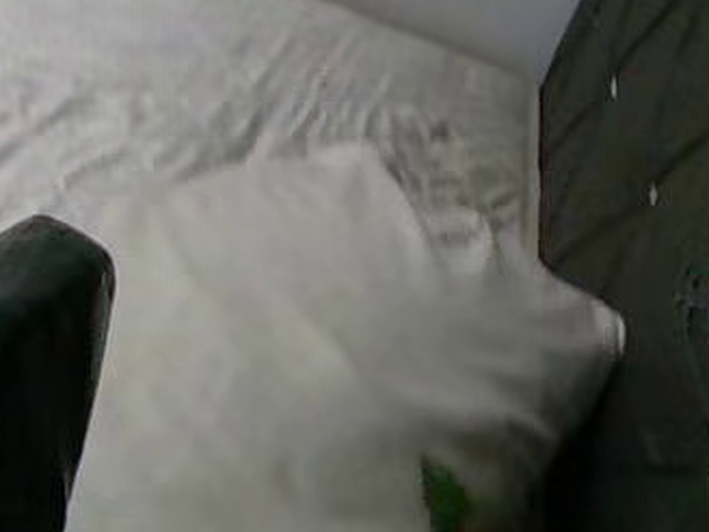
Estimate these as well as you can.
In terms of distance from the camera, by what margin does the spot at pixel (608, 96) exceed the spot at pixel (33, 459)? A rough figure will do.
83 cm
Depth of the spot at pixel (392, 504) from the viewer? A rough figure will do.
41 cm
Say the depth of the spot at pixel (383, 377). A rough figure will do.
45 cm
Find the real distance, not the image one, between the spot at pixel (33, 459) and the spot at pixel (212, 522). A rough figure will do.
29 cm
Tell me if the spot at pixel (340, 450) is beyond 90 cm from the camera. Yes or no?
no
